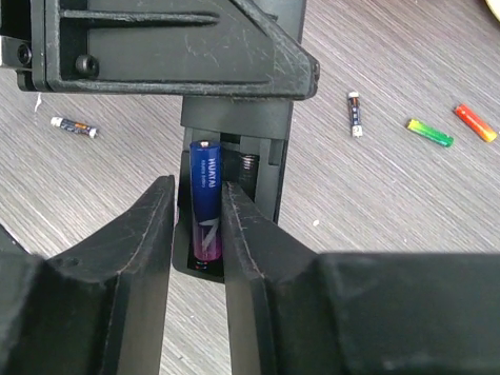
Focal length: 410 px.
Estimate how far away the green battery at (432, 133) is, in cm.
37.5
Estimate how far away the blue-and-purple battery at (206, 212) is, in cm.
14.3
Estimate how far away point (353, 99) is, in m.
0.385
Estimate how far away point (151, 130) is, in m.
0.382
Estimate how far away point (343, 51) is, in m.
0.405
